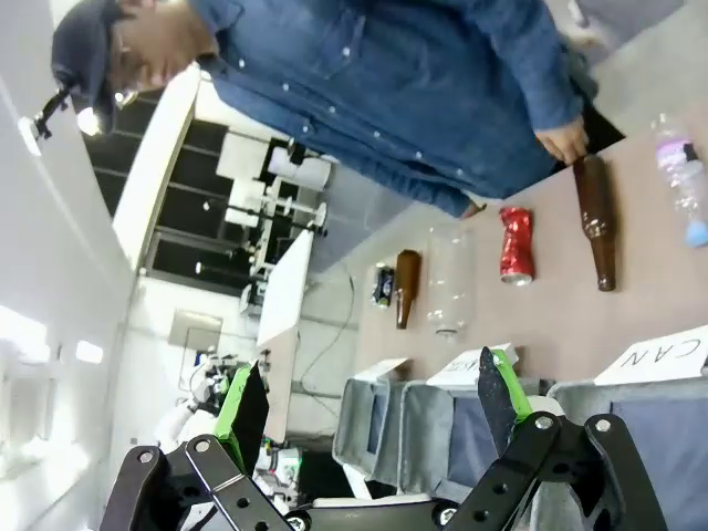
farther one between the spot at (466, 225) and the spot at (22, 128): the spot at (22, 128)
farther one between the spot at (623, 159) and the spot at (187, 204): the spot at (187, 204)
the spot at (224, 288) camera depth: 6.06 m
the spot at (167, 353) observed depth: 5.49 m
the spot at (177, 266) depth: 5.85 m
the spot at (623, 159) to the spot at (187, 204) straight line: 6.45 m
distance between the spot at (177, 266) and the spot at (224, 288): 0.81 m
